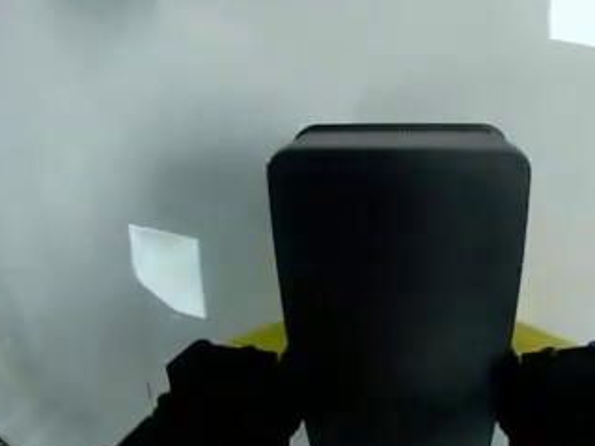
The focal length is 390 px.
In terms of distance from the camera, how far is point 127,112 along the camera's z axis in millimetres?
123

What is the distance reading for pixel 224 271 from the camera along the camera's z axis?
12.8cm

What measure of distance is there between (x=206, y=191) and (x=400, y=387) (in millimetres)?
79

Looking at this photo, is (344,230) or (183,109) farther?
(183,109)

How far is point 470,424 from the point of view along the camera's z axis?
0.285 feet

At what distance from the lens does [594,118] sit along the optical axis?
8.1 cm

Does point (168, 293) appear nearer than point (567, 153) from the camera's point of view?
No

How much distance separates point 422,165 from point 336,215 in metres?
0.019

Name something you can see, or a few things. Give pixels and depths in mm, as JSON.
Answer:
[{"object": "eraser", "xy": [401, 305], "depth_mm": 79}]

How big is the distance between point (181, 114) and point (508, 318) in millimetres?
107

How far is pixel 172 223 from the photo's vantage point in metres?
0.129

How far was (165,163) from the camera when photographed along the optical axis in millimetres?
124

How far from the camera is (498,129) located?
90 mm

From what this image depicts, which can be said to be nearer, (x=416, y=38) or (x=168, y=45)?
(x=416, y=38)

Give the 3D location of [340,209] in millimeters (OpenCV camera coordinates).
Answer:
(8, -3, 75)

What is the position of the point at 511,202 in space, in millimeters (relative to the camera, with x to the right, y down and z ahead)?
(40, -3, 67)

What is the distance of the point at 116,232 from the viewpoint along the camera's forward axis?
5.48 inches

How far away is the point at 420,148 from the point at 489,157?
13 mm
